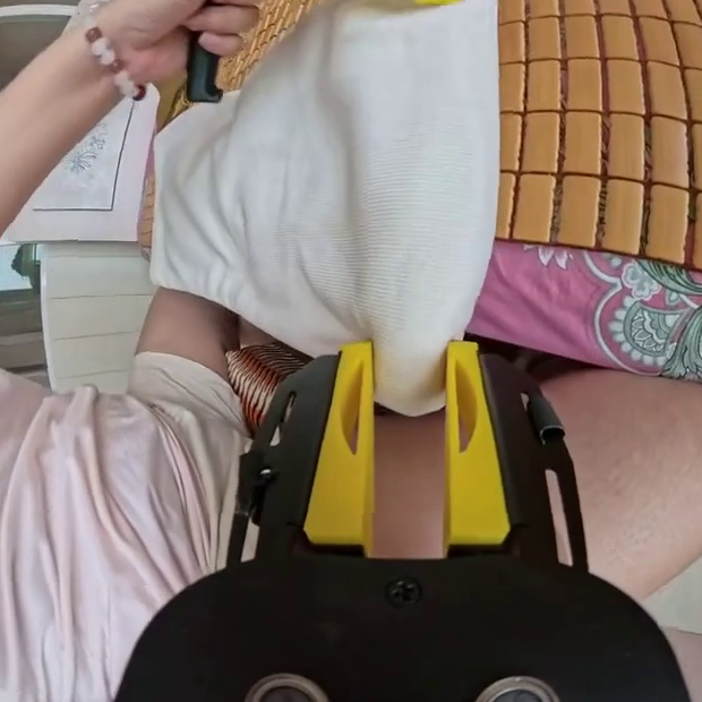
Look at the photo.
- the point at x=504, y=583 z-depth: 4.1 cm
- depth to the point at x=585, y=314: 15.1 cm
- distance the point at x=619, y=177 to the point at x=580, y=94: 5.9 cm
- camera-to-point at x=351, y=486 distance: 7.0 cm
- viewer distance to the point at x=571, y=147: 12.9 cm
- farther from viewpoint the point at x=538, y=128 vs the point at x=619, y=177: the point at x=538, y=128
